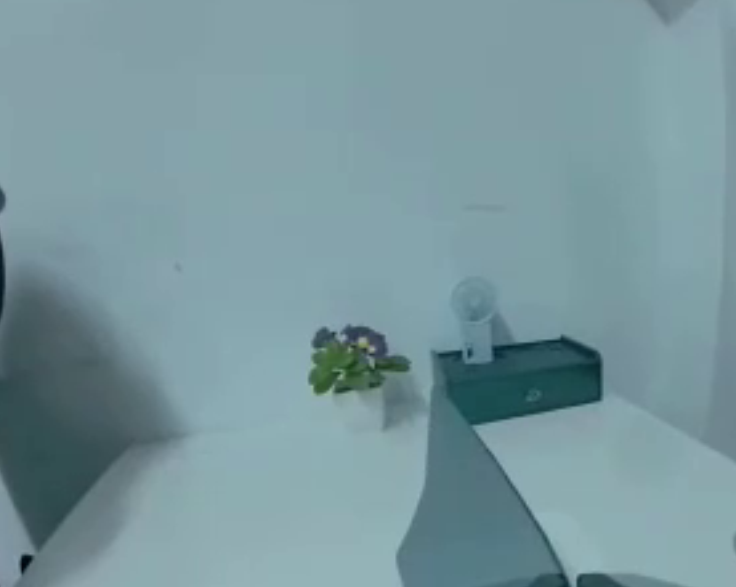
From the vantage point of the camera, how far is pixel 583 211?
621 millimetres

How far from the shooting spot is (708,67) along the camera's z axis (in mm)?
491

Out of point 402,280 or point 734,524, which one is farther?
point 402,280

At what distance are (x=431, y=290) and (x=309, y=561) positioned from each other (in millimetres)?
425

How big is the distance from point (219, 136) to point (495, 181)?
0.412m

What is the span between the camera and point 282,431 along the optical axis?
0.616 metres

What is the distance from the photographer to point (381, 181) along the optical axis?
2.063ft

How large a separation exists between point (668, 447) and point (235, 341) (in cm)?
62.0

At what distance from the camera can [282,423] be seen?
0.644 metres

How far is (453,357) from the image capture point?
0.616 metres

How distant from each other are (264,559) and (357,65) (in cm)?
63.2

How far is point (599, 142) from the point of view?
0.613 metres

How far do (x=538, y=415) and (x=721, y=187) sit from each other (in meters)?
0.487

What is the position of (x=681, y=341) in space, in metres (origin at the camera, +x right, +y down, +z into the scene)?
(0.551, 0.067, 0.568)

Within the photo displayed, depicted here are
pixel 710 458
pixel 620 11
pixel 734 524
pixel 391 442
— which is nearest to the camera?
pixel 734 524

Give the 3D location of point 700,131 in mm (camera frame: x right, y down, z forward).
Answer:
(516, -316, 518)

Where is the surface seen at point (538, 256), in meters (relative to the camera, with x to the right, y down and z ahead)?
(0.269, -0.070, 0.629)

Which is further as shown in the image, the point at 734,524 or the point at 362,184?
the point at 362,184

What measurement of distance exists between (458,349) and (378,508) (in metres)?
0.325

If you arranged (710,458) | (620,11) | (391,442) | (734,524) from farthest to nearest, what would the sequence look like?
(620,11) > (391,442) > (710,458) > (734,524)

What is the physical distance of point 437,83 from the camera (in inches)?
24.26

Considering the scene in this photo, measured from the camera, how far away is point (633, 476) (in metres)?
0.312

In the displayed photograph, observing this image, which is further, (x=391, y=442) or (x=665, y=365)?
(x=665, y=365)
